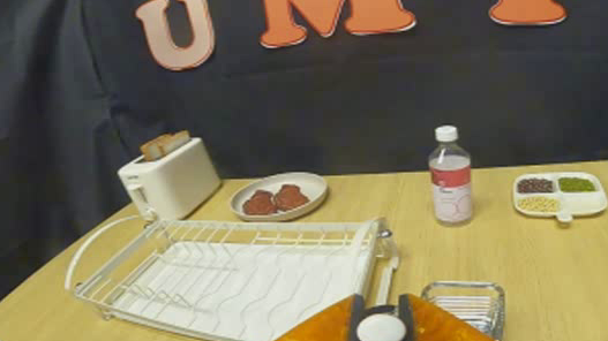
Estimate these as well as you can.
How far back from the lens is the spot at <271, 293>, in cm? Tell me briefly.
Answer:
Around 49 cm.
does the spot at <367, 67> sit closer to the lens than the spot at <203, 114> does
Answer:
yep
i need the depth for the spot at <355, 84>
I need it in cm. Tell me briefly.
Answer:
That's 76 cm.
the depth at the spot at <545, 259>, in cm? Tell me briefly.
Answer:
42 cm, roughly.
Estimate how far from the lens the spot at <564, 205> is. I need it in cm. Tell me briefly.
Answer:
I'd estimate 50 cm.
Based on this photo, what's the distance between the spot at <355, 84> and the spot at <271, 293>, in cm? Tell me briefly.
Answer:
Roughly 51 cm.
